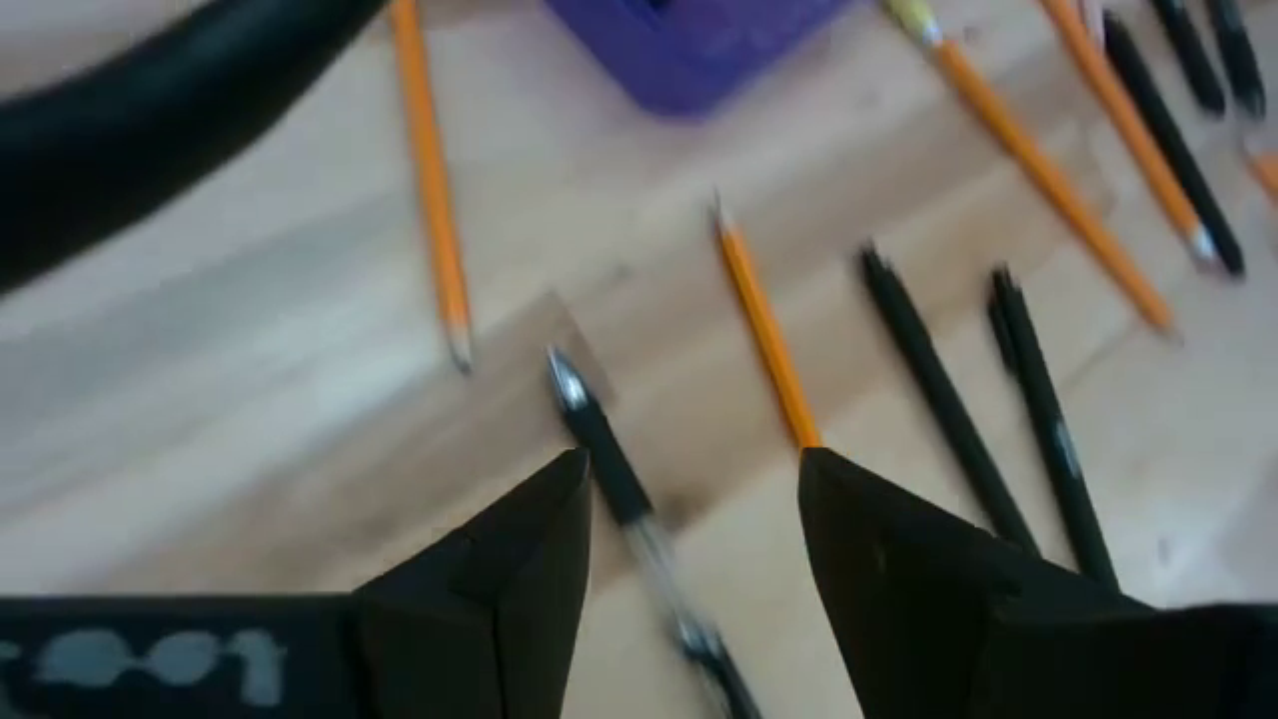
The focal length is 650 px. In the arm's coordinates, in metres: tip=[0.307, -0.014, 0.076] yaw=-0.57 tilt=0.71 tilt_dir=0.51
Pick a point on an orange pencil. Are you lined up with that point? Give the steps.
Orange pencil: at (765, 328)
Going straight down, the gripper lands at: (570, 504)
Gap right in the picture ≈ 0.062 m
Gap up in the picture ≈ 0.057 m
Picture right, in the arm's axes = (cos(yaw), sin(yaw)) = (cos(-0.57), sin(-0.57)) = (0.842, -0.540)
Picture up, in the arm's axes = (-sin(yaw), cos(yaw)) = (0.540, 0.842)
Move = gap right × picture right + gap up × picture up = 0.062 × (0.842, -0.540) + 0.057 × (0.540, 0.842) = (0.083, 0.015) m
New position = tip + move = (0.307, -0.014) + (0.083, 0.015) = (0.390, 0.001) m
Distance to move = √(0.083² + 0.015²) = 0.084 m
Lined up (within 0.02 m)? 0.084 ≥ 0.02, so no
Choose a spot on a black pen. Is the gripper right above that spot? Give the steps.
Black pen: at (1009, 310)
Going straight down, the gripper lands at: (570, 504)
Gap right in the picture ≈ 0.169 m
Gap up in the picture ≈ 0.075 m
Picture right, in the arm's axes = (cos(yaw), sin(yaw)) = (cos(-0.57), sin(-0.57)) = (0.842, -0.540)
Picture up, in the arm's axes = (-sin(yaw), cos(yaw)) = (0.540, 0.842)
Move = gap right × picture right + gap up × picture up = 0.169 × (0.842, -0.540) + 0.075 × (0.540, 0.842) = (0.183, -0.028) m
New position = tip + move = (0.307, -0.014) + (0.183, -0.028) = (0.490, -0.042) m
Distance to move = √(0.183² + (-0.028)²) = 0.185 m
Lined up (within 0.02 m)? 0.185 ≥ 0.02, so no
